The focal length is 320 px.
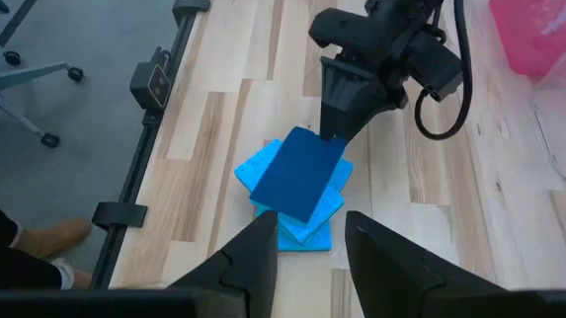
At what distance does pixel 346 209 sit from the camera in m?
0.372

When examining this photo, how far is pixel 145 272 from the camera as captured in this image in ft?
1.133

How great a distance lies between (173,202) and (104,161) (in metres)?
1.320

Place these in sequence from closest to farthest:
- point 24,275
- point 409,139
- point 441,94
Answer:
point 441,94 → point 409,139 → point 24,275

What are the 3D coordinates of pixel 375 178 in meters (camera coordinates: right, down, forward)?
(0.113, 0.024, 0.390)

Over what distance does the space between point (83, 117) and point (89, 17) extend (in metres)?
0.833

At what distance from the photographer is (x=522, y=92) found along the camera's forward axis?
0.445 metres

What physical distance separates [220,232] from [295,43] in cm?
31.8

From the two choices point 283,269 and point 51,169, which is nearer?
point 283,269

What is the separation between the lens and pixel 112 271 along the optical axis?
34.5cm

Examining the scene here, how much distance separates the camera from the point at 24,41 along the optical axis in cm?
195.0

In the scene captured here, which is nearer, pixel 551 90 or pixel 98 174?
pixel 551 90

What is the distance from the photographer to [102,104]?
65.82 inches

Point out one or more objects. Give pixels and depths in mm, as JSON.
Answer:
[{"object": "office chair", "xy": [23, 76], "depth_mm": 1626}]

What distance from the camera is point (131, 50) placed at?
1.866 meters

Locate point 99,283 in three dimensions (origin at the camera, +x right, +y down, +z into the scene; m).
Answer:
(-0.198, 0.135, 0.338)

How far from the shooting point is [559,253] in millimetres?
336

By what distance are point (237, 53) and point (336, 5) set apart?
197 millimetres
